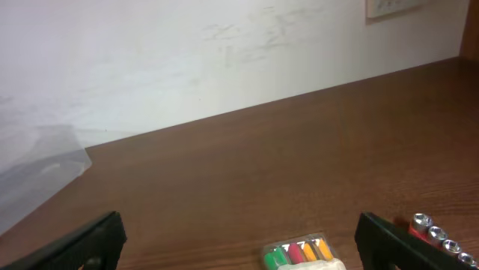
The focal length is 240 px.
How far do the fingertips need to slide left or right to match up with the bit pack at column 303, row 253?
Answer: right: 0.063 meters
does the gripper need to shift right to line up with the socket rail at column 434, row 235
Answer: yes
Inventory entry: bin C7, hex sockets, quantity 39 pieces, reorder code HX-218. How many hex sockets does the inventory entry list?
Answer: The entry lists 39 pieces.
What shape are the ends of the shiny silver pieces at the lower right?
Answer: The ends of the silver pieces are round.
How far ahead along the tool axis is the bit pack at column 303, row 253 from the TCP?
Answer: 0.093 meters
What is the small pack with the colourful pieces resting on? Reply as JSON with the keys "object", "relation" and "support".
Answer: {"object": "pack with colourful pieces", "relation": "on", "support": "brown table"}
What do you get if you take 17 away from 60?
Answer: Forty-three
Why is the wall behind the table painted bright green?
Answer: It isn't green; it's whitish.
Measured only along the gripper's pointing direction, how far away from the fingertips is the socket rail at column 434, row 235?
Answer: 0.090 meters
